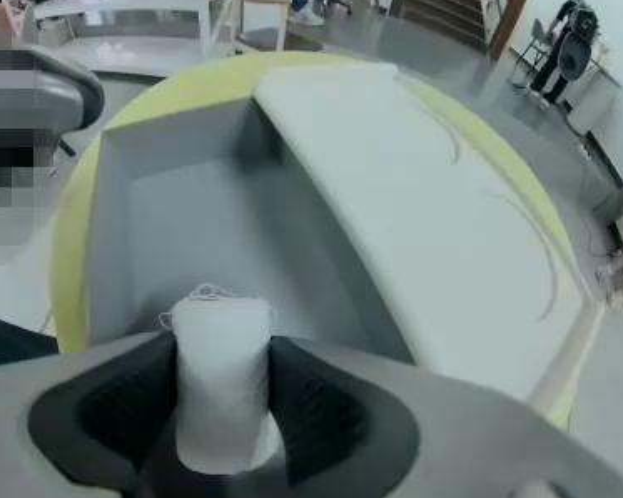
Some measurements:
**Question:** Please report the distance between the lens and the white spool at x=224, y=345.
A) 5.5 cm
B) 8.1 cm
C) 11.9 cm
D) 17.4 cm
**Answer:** B

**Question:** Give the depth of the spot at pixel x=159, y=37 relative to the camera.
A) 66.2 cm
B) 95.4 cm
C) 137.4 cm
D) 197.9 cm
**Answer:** C

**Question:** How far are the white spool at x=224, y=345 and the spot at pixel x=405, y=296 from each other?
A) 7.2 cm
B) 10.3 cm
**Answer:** A

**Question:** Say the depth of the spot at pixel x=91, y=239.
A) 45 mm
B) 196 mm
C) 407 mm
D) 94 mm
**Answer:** D

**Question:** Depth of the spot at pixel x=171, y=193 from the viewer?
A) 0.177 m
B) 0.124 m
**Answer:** A

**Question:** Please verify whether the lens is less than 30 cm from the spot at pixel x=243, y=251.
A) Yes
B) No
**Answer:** A

